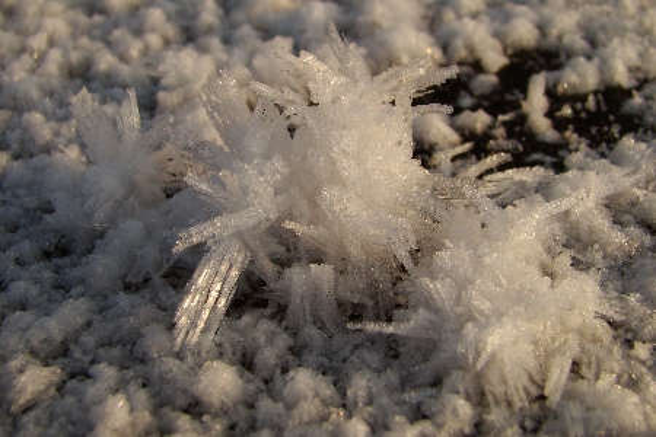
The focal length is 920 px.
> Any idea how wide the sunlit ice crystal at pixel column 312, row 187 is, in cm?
3.1 centimeters, roughly.
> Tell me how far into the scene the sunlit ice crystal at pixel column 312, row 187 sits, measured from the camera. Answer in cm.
I'd say 10.8 centimeters.
